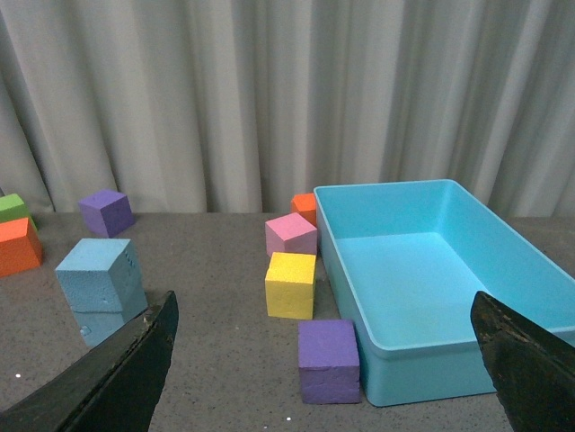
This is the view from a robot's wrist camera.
what's the forward distance to the yellow cube from the fingertips along the gripper's pointing direction
(Unit: centimetres) Don't use digits. Twenty-seven centimetres
